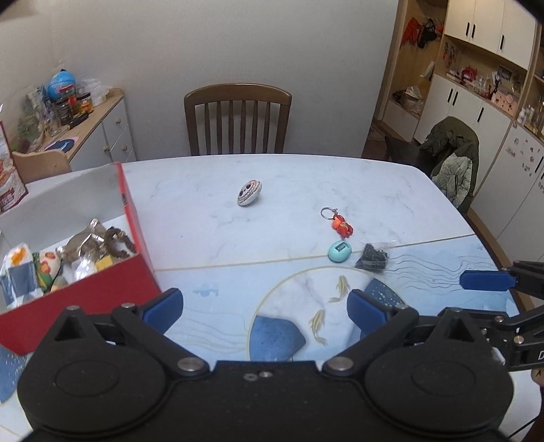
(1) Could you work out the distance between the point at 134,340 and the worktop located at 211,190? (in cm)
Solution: 44
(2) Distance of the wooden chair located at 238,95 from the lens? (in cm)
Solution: 97
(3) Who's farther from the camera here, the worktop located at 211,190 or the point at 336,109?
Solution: point at 336,109
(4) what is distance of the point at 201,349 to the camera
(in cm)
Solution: 28
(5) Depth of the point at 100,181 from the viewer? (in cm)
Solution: 35
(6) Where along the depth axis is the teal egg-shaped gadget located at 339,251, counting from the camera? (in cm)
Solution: 38
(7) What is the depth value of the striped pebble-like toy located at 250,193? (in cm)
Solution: 44
